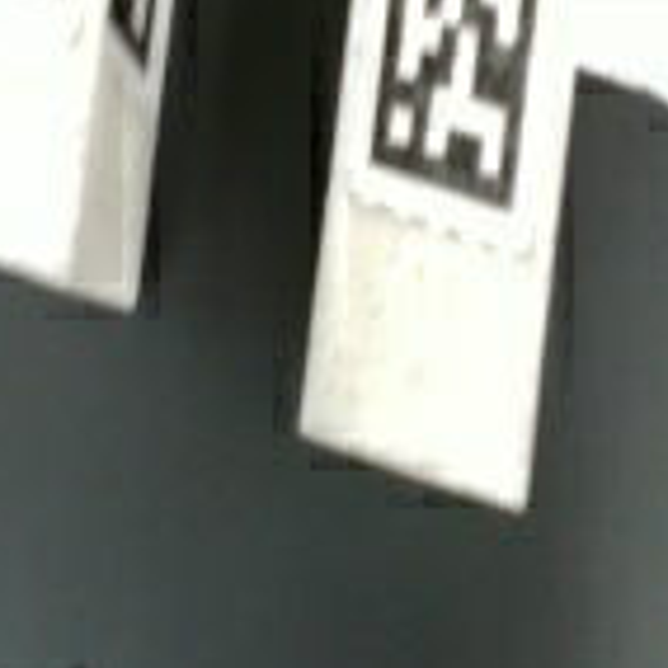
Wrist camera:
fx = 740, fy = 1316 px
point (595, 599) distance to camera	12.6 cm
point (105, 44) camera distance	10.4 cm
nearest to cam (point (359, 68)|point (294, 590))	point (359, 68)
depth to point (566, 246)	12.8 cm
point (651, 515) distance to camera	12.6 cm
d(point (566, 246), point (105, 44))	7.7 cm
